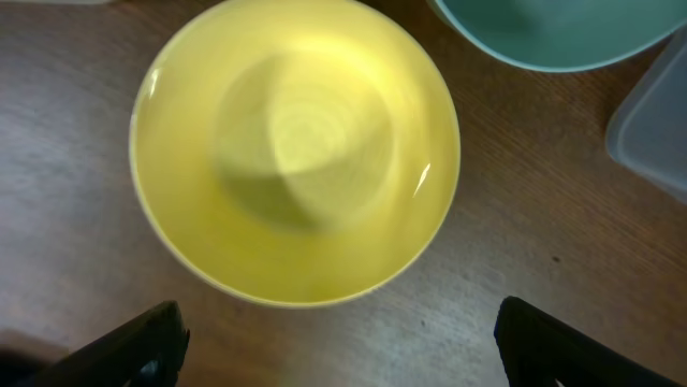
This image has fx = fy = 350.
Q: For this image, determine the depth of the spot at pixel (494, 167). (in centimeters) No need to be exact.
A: 18 cm
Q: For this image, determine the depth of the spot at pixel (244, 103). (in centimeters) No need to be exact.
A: 16 cm
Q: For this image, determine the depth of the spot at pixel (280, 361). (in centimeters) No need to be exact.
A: 22 cm
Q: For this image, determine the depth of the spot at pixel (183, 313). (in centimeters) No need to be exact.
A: 20 cm
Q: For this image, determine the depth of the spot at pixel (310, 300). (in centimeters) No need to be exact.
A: 15 cm
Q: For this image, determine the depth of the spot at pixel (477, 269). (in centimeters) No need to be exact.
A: 20 cm
